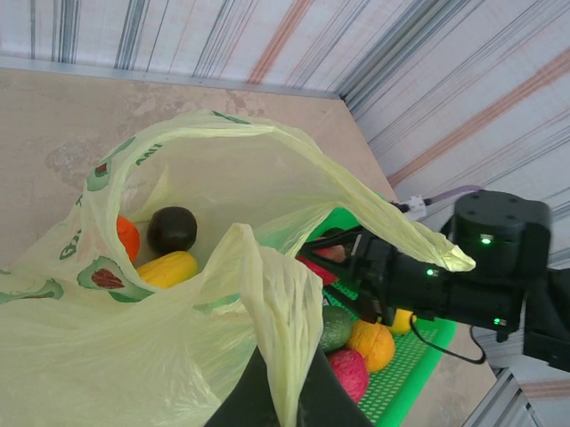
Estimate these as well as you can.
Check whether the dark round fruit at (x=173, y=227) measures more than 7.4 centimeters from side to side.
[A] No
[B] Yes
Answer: A
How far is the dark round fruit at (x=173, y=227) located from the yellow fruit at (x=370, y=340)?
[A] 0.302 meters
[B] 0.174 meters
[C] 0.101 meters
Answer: A
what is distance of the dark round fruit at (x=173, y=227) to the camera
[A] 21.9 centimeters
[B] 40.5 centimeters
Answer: B
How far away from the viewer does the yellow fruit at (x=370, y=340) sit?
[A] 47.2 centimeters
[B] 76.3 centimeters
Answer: A
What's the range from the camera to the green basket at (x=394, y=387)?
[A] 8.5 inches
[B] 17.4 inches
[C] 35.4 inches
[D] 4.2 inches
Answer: B
